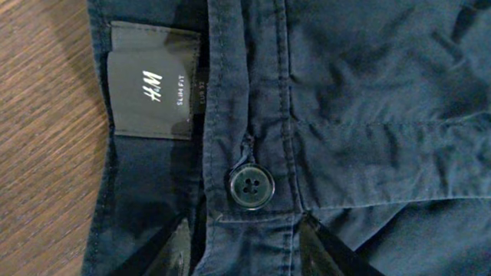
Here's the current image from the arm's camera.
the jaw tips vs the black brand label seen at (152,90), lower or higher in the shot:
lower
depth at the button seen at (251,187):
100 millimetres
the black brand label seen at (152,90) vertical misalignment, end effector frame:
48 millimetres up
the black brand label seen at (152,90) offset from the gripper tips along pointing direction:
19 millimetres
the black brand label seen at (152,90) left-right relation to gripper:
left
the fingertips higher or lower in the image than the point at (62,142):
lower
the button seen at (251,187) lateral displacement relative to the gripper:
3 millimetres to the right
